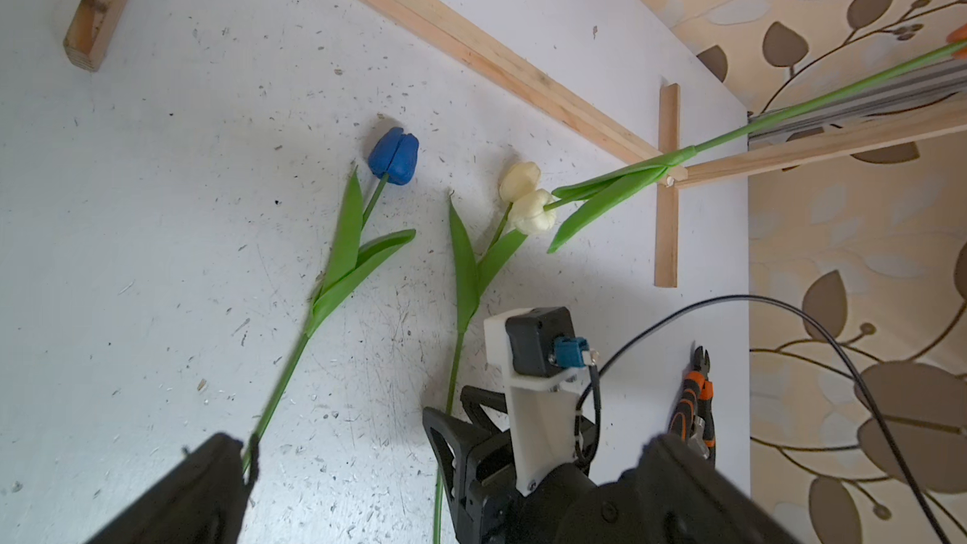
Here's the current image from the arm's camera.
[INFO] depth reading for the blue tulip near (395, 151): 32 centimeters
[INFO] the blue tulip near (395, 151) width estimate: 3 centimeters
